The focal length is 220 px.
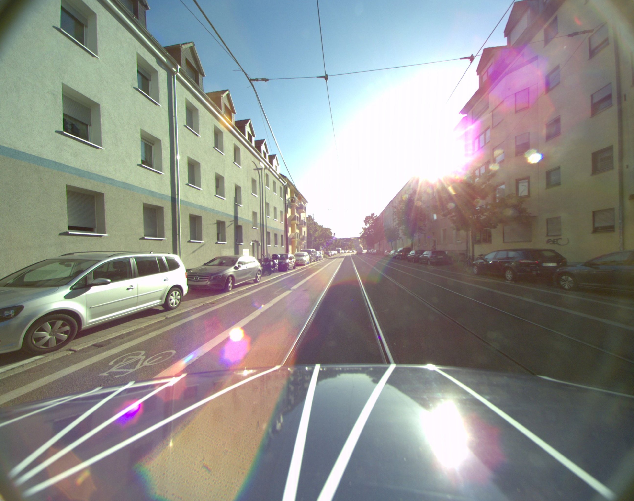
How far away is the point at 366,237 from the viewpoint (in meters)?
79.1

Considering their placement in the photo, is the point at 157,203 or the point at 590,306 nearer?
the point at 590,306

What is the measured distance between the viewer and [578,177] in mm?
11009

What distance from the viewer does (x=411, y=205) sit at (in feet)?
96.5

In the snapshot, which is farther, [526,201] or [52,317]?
[526,201]

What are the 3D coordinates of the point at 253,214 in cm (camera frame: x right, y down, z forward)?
(-614, -360, 2096)

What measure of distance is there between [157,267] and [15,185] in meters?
4.05

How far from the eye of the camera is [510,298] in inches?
281

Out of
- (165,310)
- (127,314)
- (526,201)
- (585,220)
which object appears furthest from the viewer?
(526,201)

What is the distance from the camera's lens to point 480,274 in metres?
12.7

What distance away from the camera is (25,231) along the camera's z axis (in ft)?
19.3

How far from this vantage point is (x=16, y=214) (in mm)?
5740

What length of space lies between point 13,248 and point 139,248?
344 cm

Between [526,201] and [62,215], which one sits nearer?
[62,215]

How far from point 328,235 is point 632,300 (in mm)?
46878

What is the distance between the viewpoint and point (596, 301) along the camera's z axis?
676 cm

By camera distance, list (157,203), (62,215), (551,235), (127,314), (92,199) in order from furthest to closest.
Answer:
(551,235) > (157,203) > (92,199) > (62,215) > (127,314)

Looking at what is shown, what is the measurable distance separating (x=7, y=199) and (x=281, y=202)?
78.3ft

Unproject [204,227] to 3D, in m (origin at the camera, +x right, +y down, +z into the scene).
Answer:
(-6.73, -1.50, 13.21)

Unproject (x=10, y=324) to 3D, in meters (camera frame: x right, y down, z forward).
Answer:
(-4.46, 1.04, 3.23)

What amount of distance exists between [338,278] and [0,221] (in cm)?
1230

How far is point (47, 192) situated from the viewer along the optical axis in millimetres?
6332

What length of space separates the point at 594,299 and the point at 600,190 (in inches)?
258
